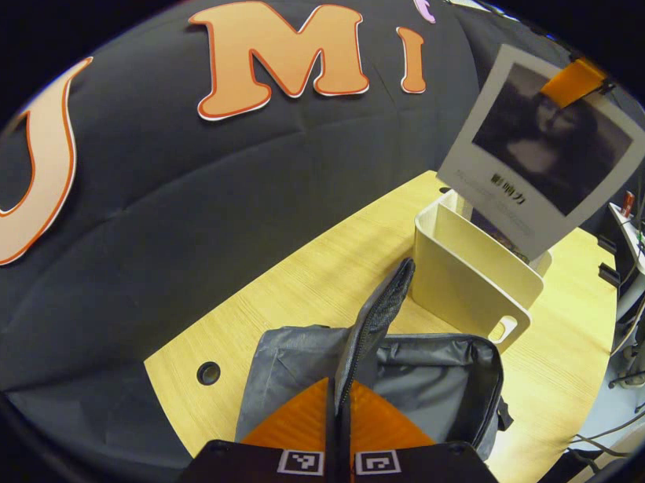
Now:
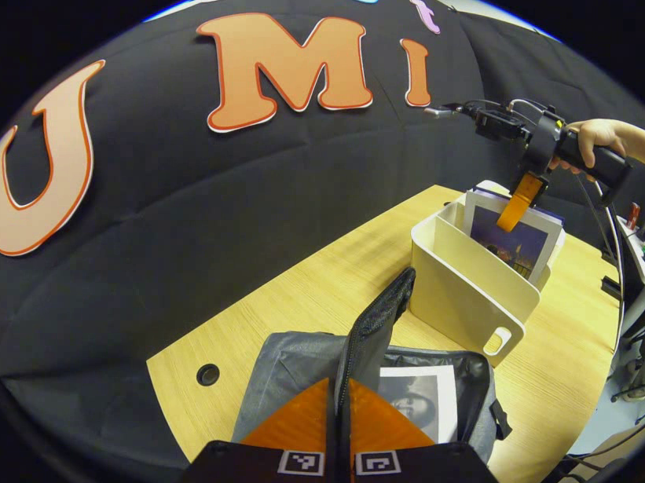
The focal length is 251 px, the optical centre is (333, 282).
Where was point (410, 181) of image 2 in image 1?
[405, 167]
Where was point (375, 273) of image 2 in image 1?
[373, 260]
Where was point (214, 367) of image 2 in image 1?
[214, 365]
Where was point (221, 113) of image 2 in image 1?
[212, 100]
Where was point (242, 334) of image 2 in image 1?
[240, 328]
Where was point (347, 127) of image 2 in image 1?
[343, 113]
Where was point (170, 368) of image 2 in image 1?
[168, 368]
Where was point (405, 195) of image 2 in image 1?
[400, 180]
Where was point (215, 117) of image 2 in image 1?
[206, 104]
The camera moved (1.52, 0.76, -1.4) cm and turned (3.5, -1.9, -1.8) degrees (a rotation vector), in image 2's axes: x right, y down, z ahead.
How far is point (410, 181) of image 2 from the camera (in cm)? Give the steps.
In image 1: (405, 167)
Lens distortion: too large to triangulate
Depth by eye ≈ 74.6 cm
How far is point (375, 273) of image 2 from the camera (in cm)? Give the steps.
In image 1: (373, 260)
Lens distortion: small
Without the rotation = (373, 260) rotated by (-3.5, 1.9, 1.8) degrees = (382, 277)
Disparity in x = 382 - 375 = 7 px, too small to triangulate
Depth by eye ≈ 57.4 cm
